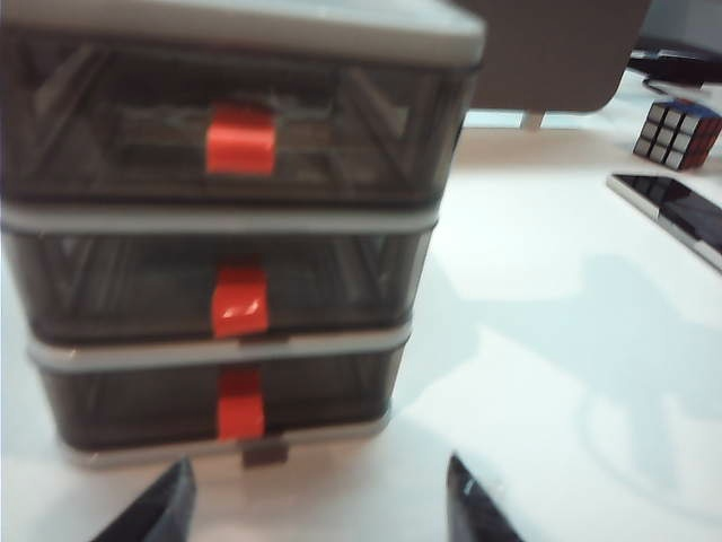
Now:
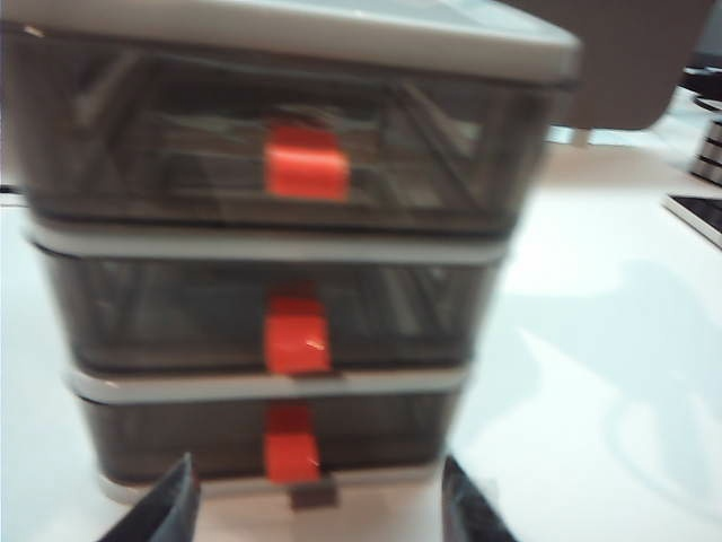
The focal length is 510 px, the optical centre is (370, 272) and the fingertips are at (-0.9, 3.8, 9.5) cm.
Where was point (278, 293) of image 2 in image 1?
[225, 265]
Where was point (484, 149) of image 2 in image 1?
[411, 130]
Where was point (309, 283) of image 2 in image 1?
[256, 256]
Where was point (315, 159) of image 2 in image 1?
[251, 138]
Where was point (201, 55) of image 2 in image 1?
[152, 48]
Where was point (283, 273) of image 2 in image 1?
[229, 247]
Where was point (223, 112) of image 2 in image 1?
[178, 99]
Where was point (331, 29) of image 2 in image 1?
[269, 23]
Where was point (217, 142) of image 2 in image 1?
[170, 126]
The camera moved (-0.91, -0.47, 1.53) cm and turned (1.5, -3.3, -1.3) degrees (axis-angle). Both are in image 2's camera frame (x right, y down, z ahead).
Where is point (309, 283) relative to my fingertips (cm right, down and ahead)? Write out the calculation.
In image 1: (256, 256)
Lens distortion: small
Without the rotation = (256, 256) rotated by (-1.5, 3.3, 1.3) degrees = (287, 267)
Disparity in x = 287 − 309 = -22 px
Pixels from centre = 287 − 370 = -83 px
Depth = (focal length × move right − pixels from centre × move ahead) ÷ disparity = (510 × (-0.91) − (-83) × 1.53) ÷ (-22) = (-464.1 − (-126.99)) ÷ (-22) = -337.11 ÷ (-22) = 15.3 cm
Right of the camera = (x − centre x) × depth ÷ focal length = (309 − 370) × 15.3 ÷ 510 = -1.8 cm
Down from the camera = (y − centre y) × depth ÷ focal length = (283 − 272) × 15.3 ÷ 510 = 0.3 cm
From the fingertips = (right, down, depth) − fingertips = (-1.8, 0.3, 15.3) − (-0.9, 3.8, 9.5) = (-0.9, -3.5, 5.8) cm
Is that point where the fingertips would close? no
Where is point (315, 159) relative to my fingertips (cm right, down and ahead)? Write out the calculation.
In image 1: (251, 138)
Lens distortion: small
Without the rotation = (251, 138) rotated by (-1.5, 3.3, 1.3) degrees = (285, 151)
Disparity in x = 285 − 315 = -30 px
Pixels from centre = 285 − 370 = -85 px
Depth = (focal length × move right − pixels from centre × move ahead) ÷ disparity = (510 × (-0.91) − (-85) × 1.53) ÷ (-30) = (-464.1 − (-130.05)) ÷ (-30) = -334.05 ÷ (-30) = 11.1 cm
Right of the camera = (x − centre x) × depth ÷ focal length = (315 − 370) × 11.1 ÷ 510 = -1.2 cm
Down from the camera = (y − centre y) × depth ÷ focal length = (159 − 272) × 11.1 ÷ 510 = -2.5 cm
From the fingertips = (right, down, depth) − fingertips = (-1.2, -2.5, 11.1) − (-0.9, 3.8, 9.5) = (-0.3, -6.3, 1.6) cm
Is that point where the fingertips would close? no
